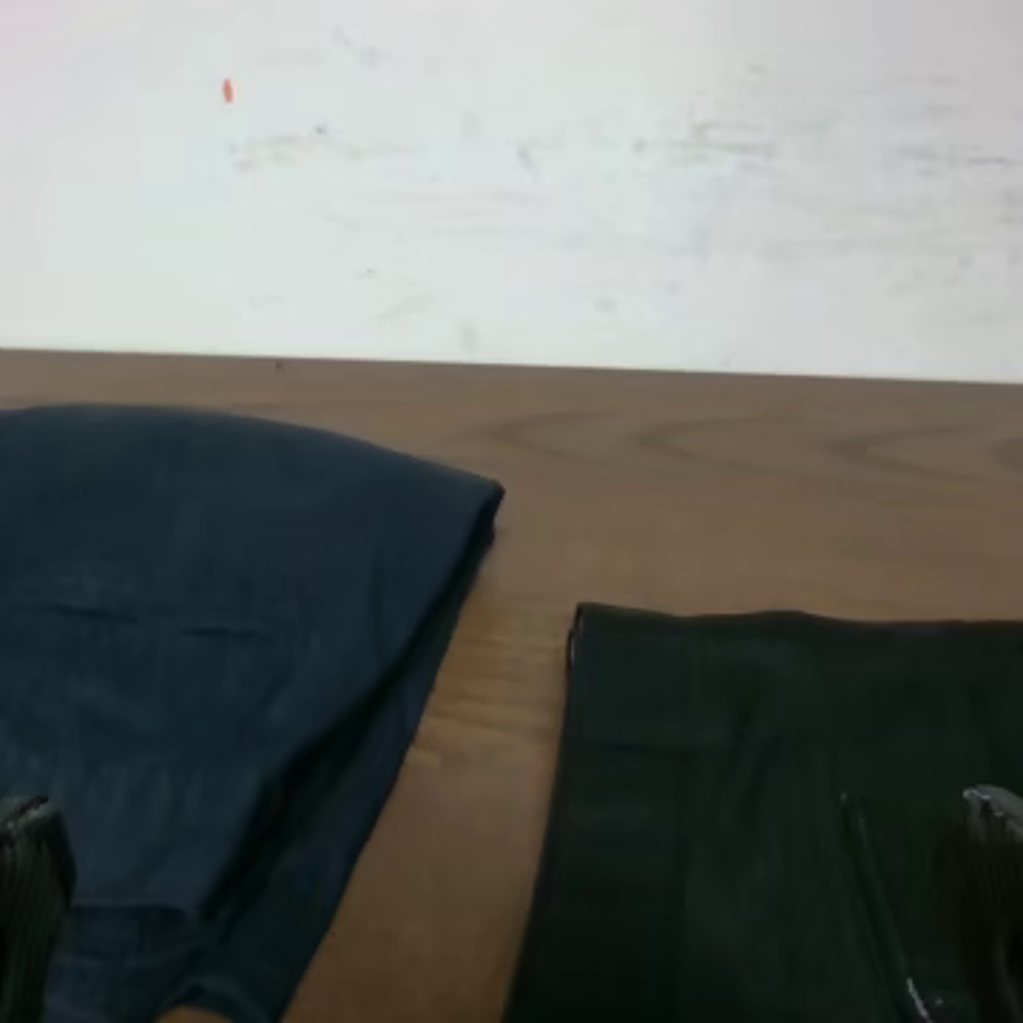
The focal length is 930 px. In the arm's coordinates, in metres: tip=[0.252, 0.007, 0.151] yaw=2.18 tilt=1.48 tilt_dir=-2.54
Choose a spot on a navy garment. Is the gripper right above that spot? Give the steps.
Navy garment: pixel (49, 655)
Going straight down, the gripper lands: below the picture
Offset right in the picture: about -0.146 m
Offset up in the picture: about 0.166 m
Picture right, in the arm's axes = (cos(yaw), sin(yaw)) = (cos(2.18), sin(2.18)) = (-0.572, 0.820)
Picture up, in the arm's axes = (-sin(yaw), cos(yaw)) = (-0.820, -0.572)
Move = offset right * picture right + offset up * picture up = -0.146 * (-0.572, 0.820) + 0.166 * (-0.820, -0.572) = (-0.053, -0.215) m
Target = tip + move = (0.252, 0.007) + (-0.053, -0.215) = (0.199, -0.208) m
Length of the move = sqrt((-0.053)^2 + (-0.215)^2) = 0.221 m
Lined up (within 0.02 m)? 0.221 >= 0.02, so no
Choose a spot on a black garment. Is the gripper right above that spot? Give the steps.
Black garment: pixel (959, 768)
Going straight down, the gripper lands: below the picture
Offset right in the picture: about 0.156 m
Offset up in the picture: about 0.156 m
Picture right, in the arm's axes = (cos(yaw), sin(yaw)) = (cos(2.18), sin(2.18)) = (-0.572, 0.820)
Picture up, in the arm's axes = (-sin(yaw), cos(yaw)) = (-0.820, -0.572)
Move = offset right * picture right + offset up * picture up = 0.156 * (-0.572, 0.820) + 0.156 * (-0.820, -0.572) = (-0.217, 0.039) m
Target = tip + move = (0.252, 0.007) + (-0.217, 0.039) = (0.035, 0.046) m
Length of the move = sqrt((-0.217)^2 + 0.039^2) = 0.220 m
Lined up (within 0.02 m)? 0.220 >= 0.02, so no
